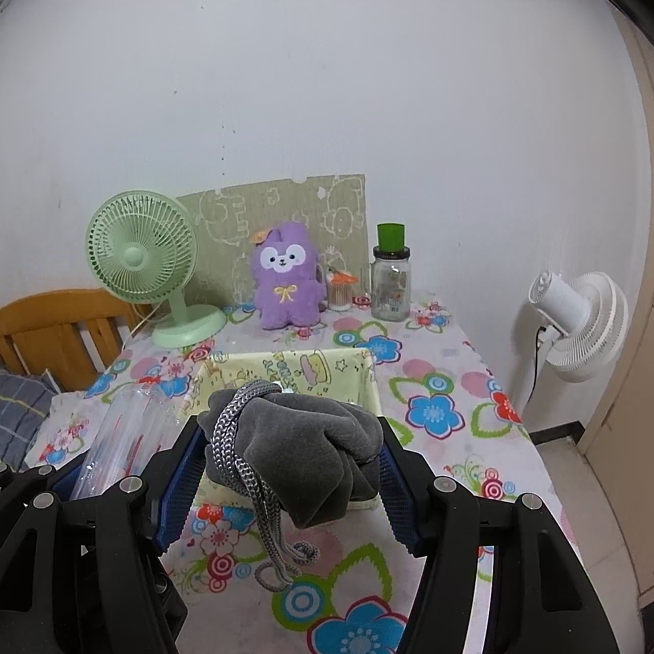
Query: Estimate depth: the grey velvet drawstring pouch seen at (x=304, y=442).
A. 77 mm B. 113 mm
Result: A
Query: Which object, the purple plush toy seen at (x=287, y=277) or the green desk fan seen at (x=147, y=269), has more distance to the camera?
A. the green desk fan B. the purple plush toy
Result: B
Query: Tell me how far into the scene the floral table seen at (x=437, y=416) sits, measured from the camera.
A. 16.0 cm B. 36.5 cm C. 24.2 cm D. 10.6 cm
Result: B
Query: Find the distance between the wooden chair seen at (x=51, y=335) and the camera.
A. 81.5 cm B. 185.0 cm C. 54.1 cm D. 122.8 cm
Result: A
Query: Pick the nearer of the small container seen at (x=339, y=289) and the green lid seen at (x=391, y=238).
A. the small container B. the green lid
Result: B
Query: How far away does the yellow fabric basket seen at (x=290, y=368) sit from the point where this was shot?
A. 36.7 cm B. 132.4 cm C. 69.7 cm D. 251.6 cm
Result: A
